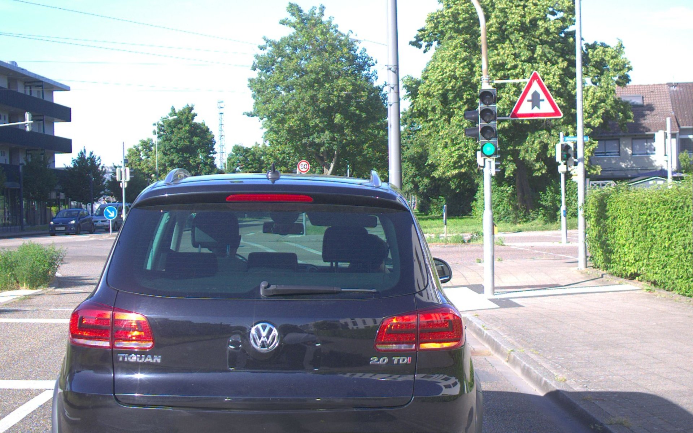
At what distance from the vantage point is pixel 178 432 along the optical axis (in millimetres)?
4707

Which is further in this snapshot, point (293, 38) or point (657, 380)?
point (293, 38)

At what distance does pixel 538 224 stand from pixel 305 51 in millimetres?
22097

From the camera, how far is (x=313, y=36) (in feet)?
226

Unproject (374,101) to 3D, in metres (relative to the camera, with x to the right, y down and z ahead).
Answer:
(1.65, -5.94, 67.10)

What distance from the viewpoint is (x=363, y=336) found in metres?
4.73

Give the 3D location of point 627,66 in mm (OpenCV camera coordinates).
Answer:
(11405, -5840, 49788)

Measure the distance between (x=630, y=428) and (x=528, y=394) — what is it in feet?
7.79

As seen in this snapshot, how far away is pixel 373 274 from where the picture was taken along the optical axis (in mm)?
4914

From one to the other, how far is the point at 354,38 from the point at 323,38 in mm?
1709

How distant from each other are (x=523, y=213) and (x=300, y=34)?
65.9 feet

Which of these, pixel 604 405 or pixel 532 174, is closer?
pixel 604 405

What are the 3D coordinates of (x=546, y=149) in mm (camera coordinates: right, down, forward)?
(8024, -2454, 49022)

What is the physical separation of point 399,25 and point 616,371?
4200 cm

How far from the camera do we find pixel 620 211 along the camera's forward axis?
21161 millimetres

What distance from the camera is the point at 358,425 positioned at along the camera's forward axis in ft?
15.1

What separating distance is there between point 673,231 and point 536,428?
10274 mm

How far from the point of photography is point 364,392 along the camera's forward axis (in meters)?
4.81

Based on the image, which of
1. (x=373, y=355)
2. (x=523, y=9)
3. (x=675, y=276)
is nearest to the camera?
(x=373, y=355)

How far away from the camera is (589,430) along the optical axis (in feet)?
28.3

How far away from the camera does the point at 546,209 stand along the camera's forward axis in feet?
171

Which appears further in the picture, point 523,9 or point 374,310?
point 523,9

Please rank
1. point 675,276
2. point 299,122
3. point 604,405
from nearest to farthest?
point 604,405, point 675,276, point 299,122
